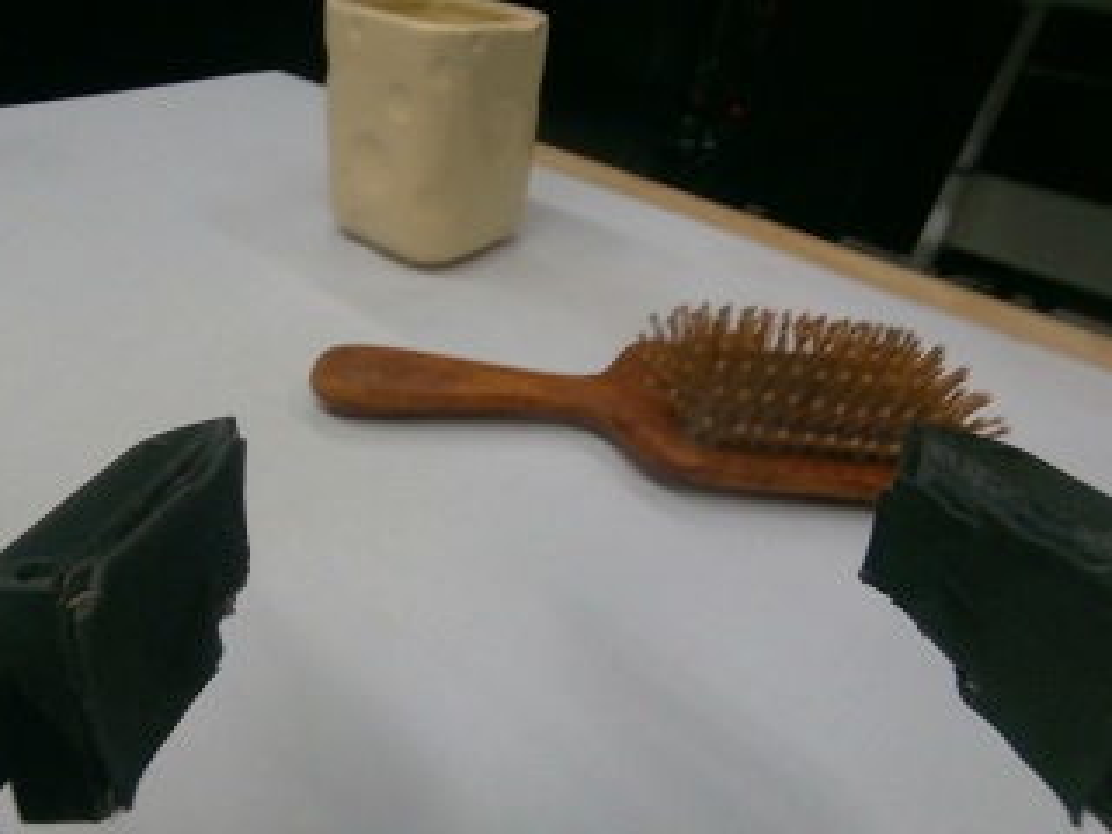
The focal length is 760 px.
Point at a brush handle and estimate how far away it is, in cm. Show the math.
Position in the image: (370, 380)
Opposite edges: (314, 379), (599, 384)
Size in pixels = sqrt((599 - 314)^2 + (384 - 379)^2) = 285 px
True size ≈ 10.1 cm
Distance = focal length * true size / size in pixels = 760 * 10.1 / 285 = 26.9 cm
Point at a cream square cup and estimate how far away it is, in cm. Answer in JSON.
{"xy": [432, 60], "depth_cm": 31.1}
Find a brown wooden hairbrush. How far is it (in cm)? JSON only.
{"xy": [759, 401], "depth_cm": 25.5}
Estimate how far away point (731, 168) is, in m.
1.931
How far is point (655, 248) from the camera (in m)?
0.420
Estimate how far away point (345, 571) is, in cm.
21.6
